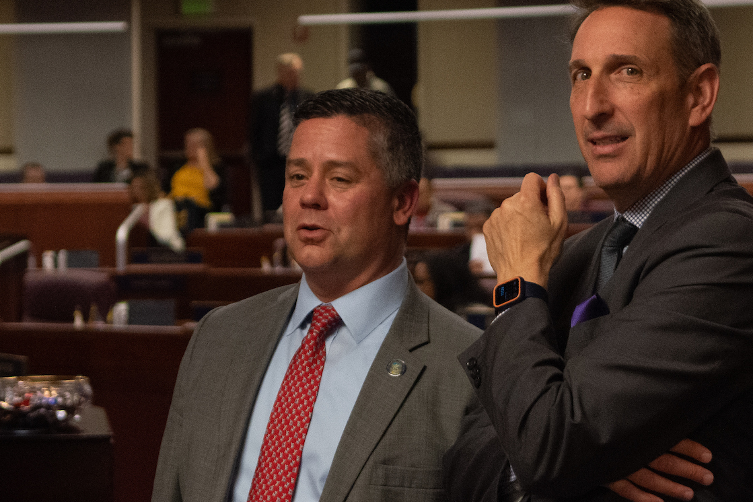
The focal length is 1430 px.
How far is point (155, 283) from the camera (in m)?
6.836
